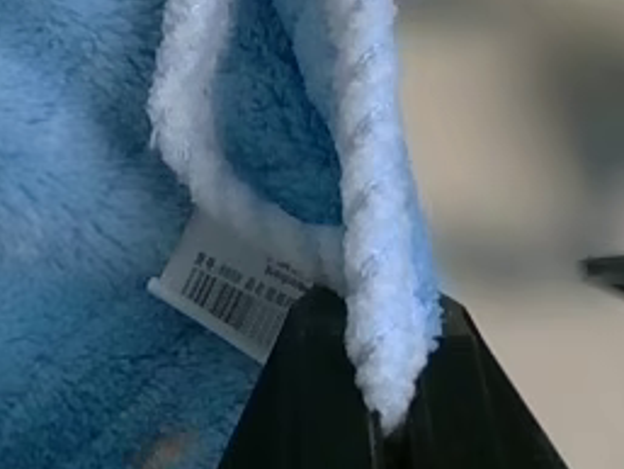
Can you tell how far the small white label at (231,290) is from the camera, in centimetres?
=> 12.4 centimetres
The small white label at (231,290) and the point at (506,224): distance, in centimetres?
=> 16.4 centimetres
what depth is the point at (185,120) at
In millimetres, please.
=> 120 millimetres
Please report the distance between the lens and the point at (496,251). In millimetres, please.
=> 269 millimetres
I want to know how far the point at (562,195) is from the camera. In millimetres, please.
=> 288 millimetres
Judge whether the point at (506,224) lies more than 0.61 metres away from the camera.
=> no
